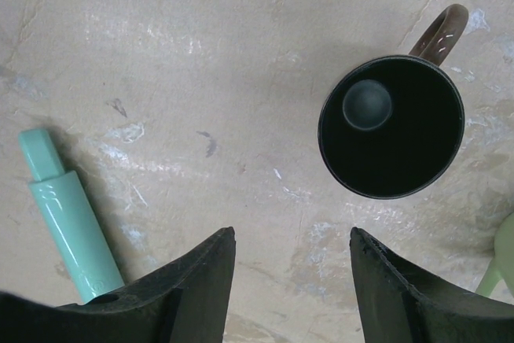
- In a swap of the teal tube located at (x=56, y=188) and the mug, is the mug's trip across the image toward the right or left?
- Left.
- In a mirror-image copy of the picture, is the mug farther right than the teal tube?
- No.
- If detections are sorted by top-left-origin y in descending order, which comes first, the mug or the teal tube?
- The teal tube.
- If a horizontal line sweeps up the photo from its bottom edge, which would it touch first, the mug or the teal tube?
- The teal tube.
